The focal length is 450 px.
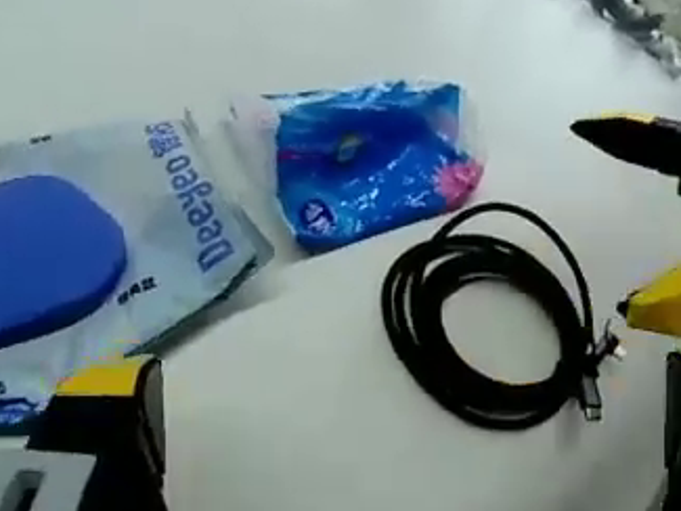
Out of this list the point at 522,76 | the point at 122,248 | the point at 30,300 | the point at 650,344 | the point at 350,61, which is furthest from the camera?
the point at 522,76

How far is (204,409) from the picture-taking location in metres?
0.162

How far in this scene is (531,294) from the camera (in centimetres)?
23.6

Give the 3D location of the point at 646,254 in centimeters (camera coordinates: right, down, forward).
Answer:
(23.4, 0.9, 28.5)

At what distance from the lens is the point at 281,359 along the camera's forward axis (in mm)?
183

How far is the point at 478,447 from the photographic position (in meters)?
0.179

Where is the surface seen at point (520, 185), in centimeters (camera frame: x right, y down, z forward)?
(12.6, -4.7, 28.9)

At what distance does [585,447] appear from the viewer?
187mm

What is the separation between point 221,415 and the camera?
16.3cm

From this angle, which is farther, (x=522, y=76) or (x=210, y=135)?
(x=522, y=76)

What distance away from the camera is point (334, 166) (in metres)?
0.227

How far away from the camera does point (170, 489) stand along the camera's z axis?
14.1 centimetres

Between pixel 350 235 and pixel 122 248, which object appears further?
pixel 350 235

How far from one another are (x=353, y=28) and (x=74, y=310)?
317mm

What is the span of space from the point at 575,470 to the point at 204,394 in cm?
17.2

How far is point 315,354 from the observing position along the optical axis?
188mm

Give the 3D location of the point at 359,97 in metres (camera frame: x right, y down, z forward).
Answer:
(0.010, -0.089, 0.239)

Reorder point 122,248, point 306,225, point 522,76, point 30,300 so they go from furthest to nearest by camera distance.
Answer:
point 522,76
point 306,225
point 122,248
point 30,300

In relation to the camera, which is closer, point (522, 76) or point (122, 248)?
point (122, 248)

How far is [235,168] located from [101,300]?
104 mm

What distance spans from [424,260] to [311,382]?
3.31 inches

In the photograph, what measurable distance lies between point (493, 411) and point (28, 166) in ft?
0.811

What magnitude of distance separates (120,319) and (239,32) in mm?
243
